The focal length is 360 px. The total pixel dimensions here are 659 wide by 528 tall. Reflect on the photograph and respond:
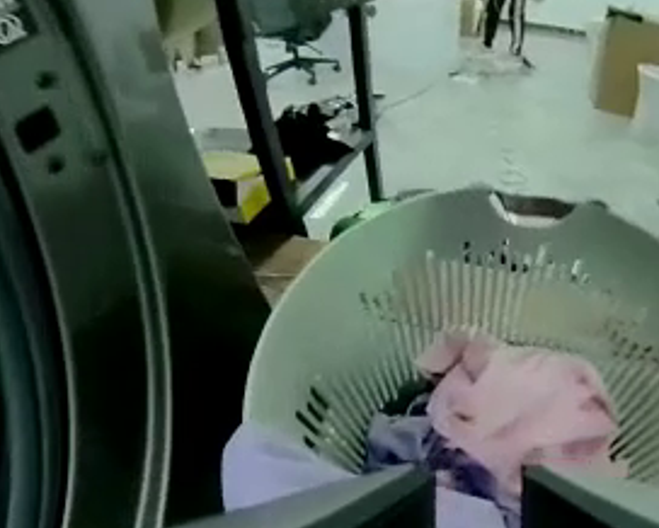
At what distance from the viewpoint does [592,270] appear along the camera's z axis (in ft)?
0.927

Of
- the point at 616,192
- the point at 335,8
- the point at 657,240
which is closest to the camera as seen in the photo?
the point at 657,240

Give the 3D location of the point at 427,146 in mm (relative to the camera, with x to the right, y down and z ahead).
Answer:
(434, -563, 1659)

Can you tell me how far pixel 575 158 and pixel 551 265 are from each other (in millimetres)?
1495

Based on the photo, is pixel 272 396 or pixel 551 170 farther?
pixel 551 170

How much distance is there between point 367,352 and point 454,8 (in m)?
2.933

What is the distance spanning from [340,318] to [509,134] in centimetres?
176.1

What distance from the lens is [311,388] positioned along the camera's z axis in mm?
282

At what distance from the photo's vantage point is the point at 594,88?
1.786 m

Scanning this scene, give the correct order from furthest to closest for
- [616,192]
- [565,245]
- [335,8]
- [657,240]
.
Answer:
1. [616,192]
2. [335,8]
3. [565,245]
4. [657,240]

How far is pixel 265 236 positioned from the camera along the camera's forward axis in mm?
844

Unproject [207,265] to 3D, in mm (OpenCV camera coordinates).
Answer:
(-85, 0, 268)

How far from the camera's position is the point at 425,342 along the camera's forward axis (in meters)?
0.401

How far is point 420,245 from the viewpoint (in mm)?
338

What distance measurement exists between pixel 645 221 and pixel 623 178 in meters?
0.332

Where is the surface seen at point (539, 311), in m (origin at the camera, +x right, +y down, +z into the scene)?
(0.218, 0.050, 0.341)

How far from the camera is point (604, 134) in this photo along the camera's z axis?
1.539 metres

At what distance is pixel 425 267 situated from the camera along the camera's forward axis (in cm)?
35.3

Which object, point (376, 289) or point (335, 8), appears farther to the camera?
point (335, 8)

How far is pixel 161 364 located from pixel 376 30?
292.5cm

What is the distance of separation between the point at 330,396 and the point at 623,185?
1.586 m

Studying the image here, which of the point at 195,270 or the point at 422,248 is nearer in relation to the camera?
the point at 195,270

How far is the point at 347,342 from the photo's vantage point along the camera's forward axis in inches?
12.76
